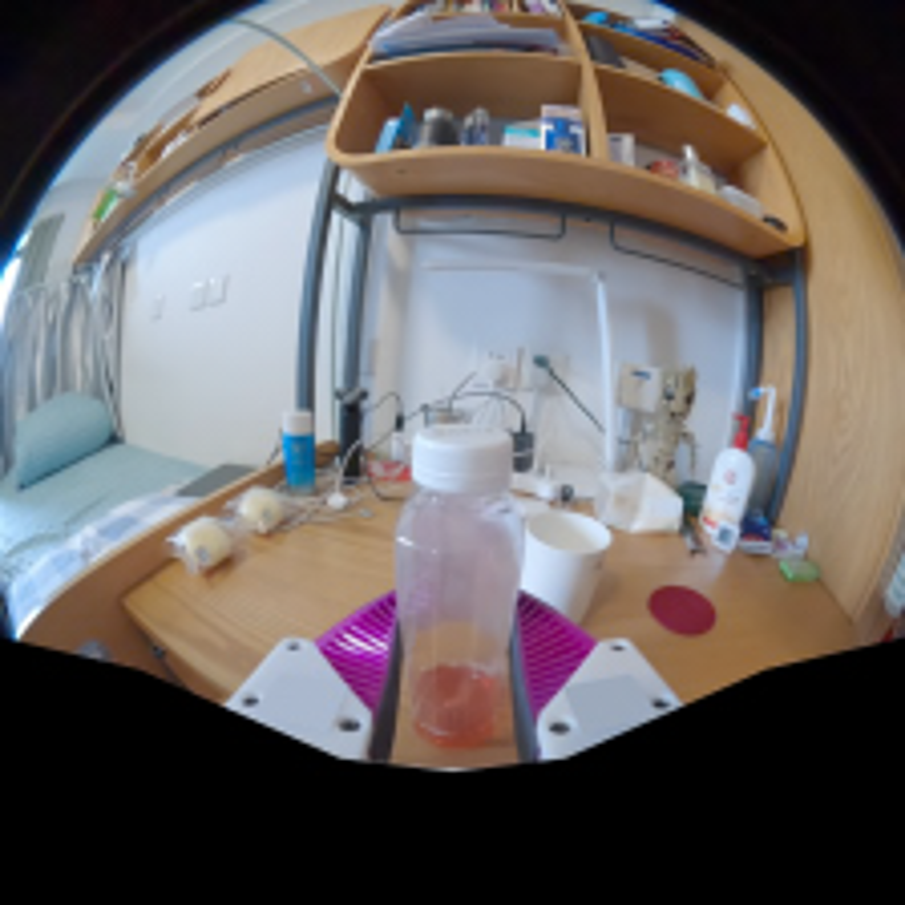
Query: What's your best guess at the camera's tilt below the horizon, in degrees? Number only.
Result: 17
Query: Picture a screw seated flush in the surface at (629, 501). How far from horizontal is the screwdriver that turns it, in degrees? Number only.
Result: 19
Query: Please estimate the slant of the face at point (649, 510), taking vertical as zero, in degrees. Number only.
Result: 19
